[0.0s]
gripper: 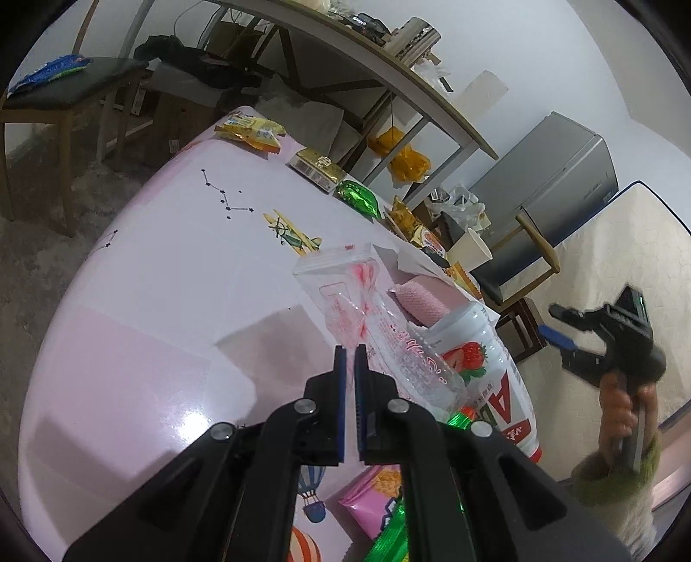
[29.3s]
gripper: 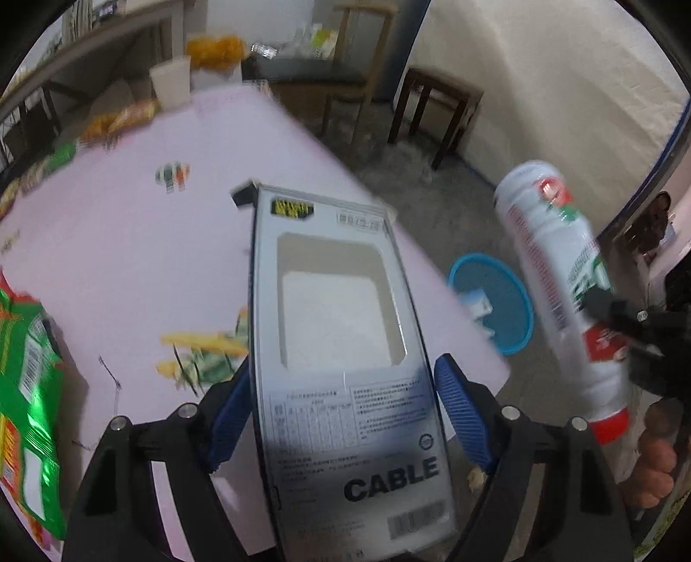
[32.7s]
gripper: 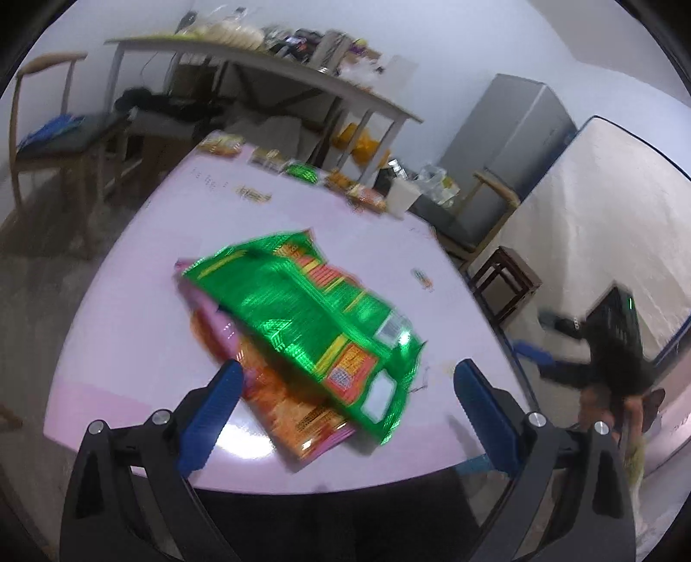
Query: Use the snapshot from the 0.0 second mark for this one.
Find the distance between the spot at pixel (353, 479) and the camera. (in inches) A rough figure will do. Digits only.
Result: 6
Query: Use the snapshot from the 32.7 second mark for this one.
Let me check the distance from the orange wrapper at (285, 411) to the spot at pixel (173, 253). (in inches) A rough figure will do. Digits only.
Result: 8
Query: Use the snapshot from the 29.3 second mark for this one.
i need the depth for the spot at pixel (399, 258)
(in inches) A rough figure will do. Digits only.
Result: 5
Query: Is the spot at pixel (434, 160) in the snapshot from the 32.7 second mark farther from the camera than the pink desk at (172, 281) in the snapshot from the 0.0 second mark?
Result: Yes
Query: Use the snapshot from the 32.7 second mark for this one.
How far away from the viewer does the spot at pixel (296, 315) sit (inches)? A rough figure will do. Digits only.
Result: 8
